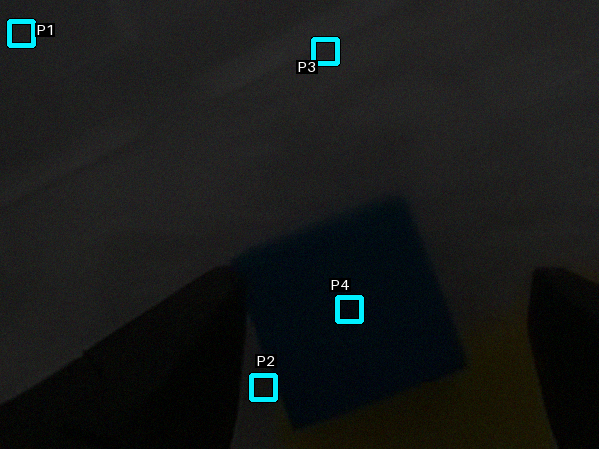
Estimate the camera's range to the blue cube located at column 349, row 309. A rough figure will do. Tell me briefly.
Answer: Maybe 122 mm.
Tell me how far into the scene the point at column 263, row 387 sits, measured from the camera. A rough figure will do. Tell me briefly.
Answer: Approximately 153 mm.
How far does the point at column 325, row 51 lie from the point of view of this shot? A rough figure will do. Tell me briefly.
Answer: Somewhere near 150 mm.
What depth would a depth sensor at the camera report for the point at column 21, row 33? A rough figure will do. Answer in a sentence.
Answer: That's 151 mm.
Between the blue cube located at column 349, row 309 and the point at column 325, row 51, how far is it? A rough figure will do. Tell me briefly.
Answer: Around 56 mm, point to point.
